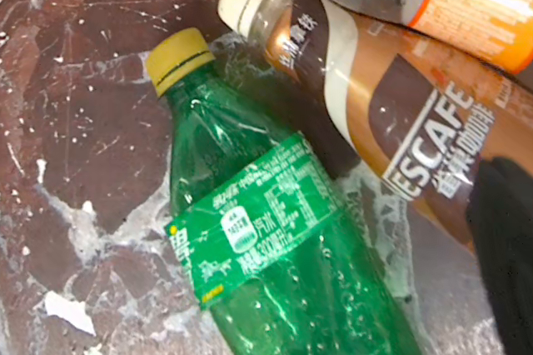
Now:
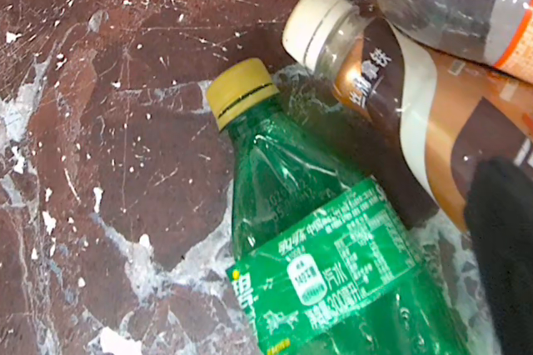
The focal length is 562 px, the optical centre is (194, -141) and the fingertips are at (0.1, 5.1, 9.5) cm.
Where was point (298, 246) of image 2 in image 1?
[231, 199]
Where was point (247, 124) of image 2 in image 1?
[184, 90]
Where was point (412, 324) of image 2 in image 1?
[334, 263]
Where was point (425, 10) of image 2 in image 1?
out of view
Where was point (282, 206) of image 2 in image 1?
[217, 164]
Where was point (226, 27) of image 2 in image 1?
[165, 0]
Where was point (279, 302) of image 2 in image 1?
[213, 252]
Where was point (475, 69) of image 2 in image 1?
[393, 29]
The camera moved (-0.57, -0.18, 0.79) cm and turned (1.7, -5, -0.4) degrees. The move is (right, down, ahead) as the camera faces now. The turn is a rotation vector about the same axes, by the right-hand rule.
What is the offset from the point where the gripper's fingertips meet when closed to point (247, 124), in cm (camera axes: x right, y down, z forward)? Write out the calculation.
Same point in image 1: (184, 90)
Lens distortion: small
Without the rotation = (184, 90) rotated by (-1.7, 5, 0.4) degrees = (232, 110)
Parallax in x = 232 − 247 = -15 px
Pixels from centre = 232 − 194 = 38 px
Depth = (focal length × move right − pixels from centre × move ahead) ÷ parallax = (562 × (-0.57) − 38 × 0.79) ÷ (-15) = (-320.34 − 30.02) ÷ (-15) = -350.36 ÷ (-15) = 23.4 cm
Right of the camera ≈ 2.2 cm
Down from the camera ≈ 10.3 cm
Offset = (right, down, depth) − fingertips = (2.2, 10.3, 23.4) − (0.1, 5.1, 9.5) = (2.1, 5.2, 13.9) cm
Between the fingers? no
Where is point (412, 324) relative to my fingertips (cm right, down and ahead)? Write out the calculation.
Same point in image 1: (334, 263)
Lens distortion: small
Without the rotation = (334, 263) rotated by (-1.7, 5, 0.4) degrees = (388, 301)
Parallax in x = 388 − 412 = -24 px
Pixels from centre = 388 − 194 = 194 px
Depth = (focal length × move right − pixels from centre × move ahead) ÷ parallax = (562 × (-0.57) − 194 × 0.79) ÷ (-24) = (-320.34 − 153.26) ÷ (-24) = -473.6 ÷ (-24) = 19.7 cm
Right of the camera ≈ 7.7 cm
Down from the camera ≈ 15.2 cm
Offset = (right, down, depth) − fingertips = (7.7, 15.2, 19.7) − (0.1, 5.1, 9.5) = (7.6, 10.1, 10.2) cm
Between the fingers? no
